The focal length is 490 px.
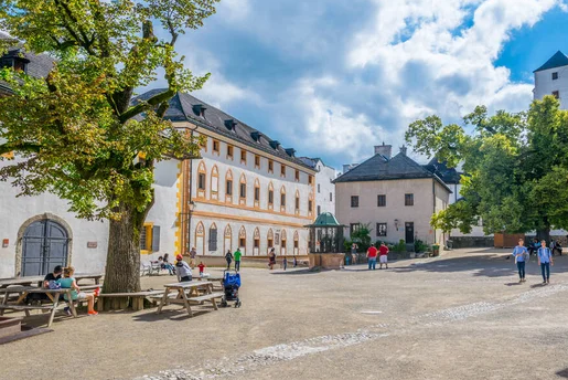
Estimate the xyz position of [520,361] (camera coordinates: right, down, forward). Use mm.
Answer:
(3407, 2476, 7013)

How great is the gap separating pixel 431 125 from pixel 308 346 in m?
33.3

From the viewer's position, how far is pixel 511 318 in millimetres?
10861

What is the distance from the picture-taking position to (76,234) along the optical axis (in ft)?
74.7

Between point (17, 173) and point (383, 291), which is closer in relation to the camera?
point (17, 173)

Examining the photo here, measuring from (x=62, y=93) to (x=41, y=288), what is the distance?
5177mm

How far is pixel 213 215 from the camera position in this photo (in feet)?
117

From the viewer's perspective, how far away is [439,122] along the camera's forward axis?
38479 millimetres

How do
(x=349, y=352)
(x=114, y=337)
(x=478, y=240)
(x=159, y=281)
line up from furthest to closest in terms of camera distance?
1. (x=478, y=240)
2. (x=159, y=281)
3. (x=114, y=337)
4. (x=349, y=352)

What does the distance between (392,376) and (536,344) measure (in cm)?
328

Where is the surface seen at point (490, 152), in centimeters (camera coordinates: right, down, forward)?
(1372, -245, 3266)

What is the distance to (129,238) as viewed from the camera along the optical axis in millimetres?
13859

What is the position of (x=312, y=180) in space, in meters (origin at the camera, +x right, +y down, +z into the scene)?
(3.04, -0.98, 52.32)

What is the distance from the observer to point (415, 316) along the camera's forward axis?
11.5 m

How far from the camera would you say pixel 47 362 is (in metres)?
7.62

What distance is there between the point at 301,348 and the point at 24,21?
968cm

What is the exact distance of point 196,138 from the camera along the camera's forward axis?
552 inches

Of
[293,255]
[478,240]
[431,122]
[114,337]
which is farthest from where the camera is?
[478,240]

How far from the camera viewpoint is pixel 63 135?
926 centimetres

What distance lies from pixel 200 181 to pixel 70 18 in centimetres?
2250

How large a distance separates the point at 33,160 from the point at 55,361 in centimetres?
404

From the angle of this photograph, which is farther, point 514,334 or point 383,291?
point 383,291
